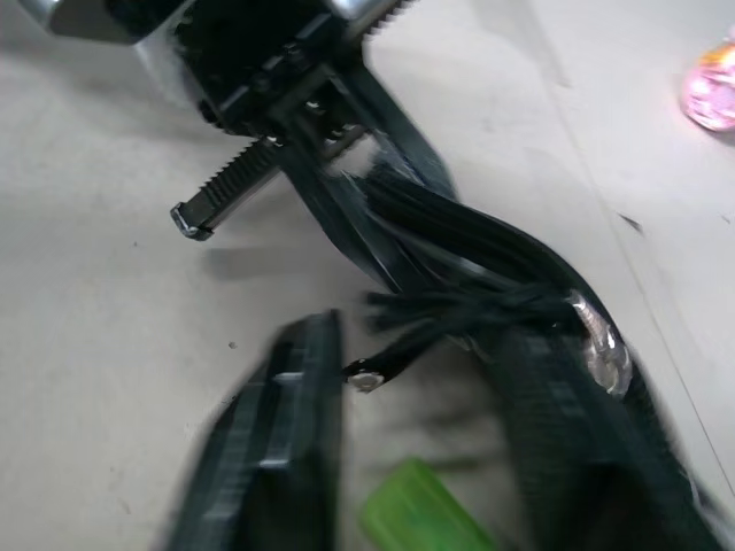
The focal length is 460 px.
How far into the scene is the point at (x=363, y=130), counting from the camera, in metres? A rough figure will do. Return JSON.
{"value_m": 0.12}
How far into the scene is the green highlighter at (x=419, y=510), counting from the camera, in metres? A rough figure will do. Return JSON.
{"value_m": 0.13}
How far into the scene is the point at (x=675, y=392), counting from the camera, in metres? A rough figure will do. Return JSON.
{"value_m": 0.20}
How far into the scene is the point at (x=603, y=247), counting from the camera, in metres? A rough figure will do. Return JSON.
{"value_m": 0.23}
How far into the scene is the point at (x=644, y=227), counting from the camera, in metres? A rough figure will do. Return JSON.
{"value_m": 0.24}
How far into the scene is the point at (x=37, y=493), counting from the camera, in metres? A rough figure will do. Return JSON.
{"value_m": 0.12}
